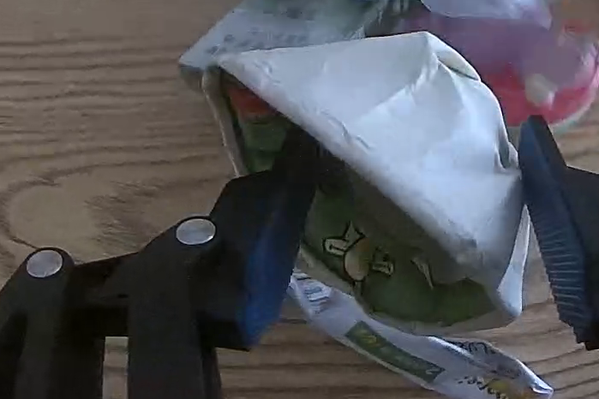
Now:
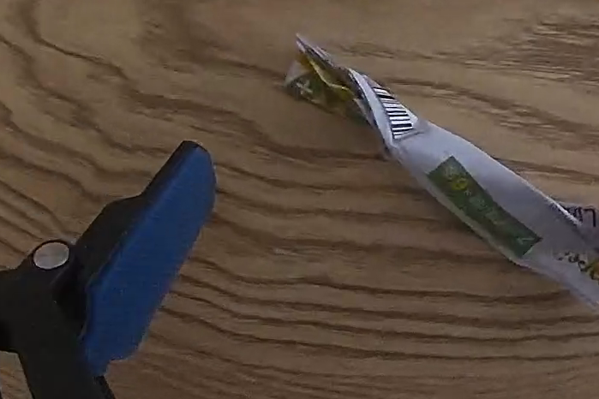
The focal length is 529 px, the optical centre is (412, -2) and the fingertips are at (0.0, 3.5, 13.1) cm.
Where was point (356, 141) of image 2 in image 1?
[284, 312]
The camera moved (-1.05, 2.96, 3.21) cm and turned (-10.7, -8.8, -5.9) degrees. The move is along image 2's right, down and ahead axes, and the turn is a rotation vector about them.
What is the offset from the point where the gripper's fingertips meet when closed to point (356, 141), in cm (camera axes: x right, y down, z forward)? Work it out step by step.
In image 1: (284, 312)
Lens distortion: too large to triangulate
Depth by eye ≈ 12.9 cm
Right of the camera = (x - centre x) * depth / focal length = (356 - 412) * 12.9 / 529 = -1.4 cm
Down from the camera = (y - centre y) * depth / focal length = (141 - (-2)) * 12.9 / 529 = 3.5 cm
Offset = (right, down, depth) - fingertips = (-1.4, 3.5, 12.9) - (0.0, 3.5, 13.1) = (-1.4, 0.0, -0.2) cm
If I closed now, would that point be between the fingertips? yes
